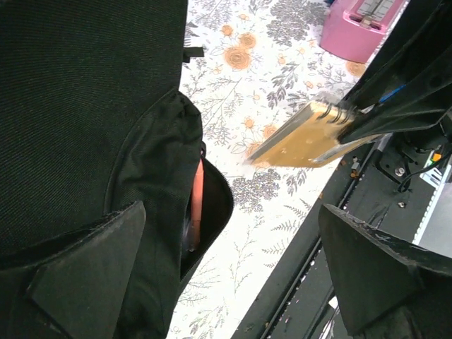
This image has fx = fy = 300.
With the gripper as reference, the spiral-bound notebook sits to the right.
With the gripper as reference, the bag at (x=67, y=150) sits to the left.
